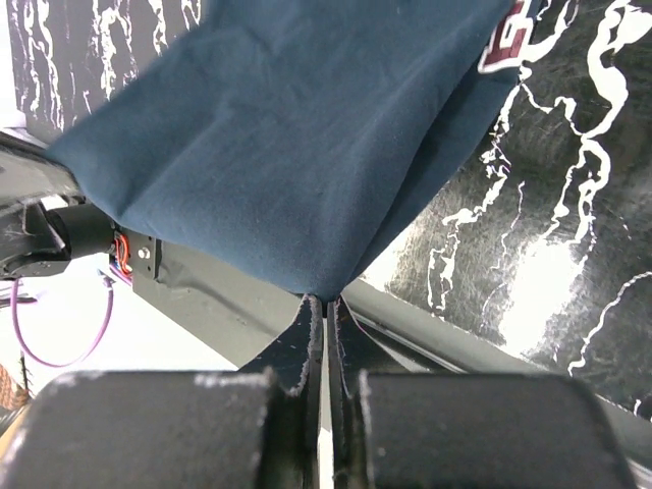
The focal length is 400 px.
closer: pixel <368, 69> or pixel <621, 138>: pixel <621, 138>
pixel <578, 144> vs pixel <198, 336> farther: pixel <198, 336>
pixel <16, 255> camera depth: 38.9 cm
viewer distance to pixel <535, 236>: 24.6 cm
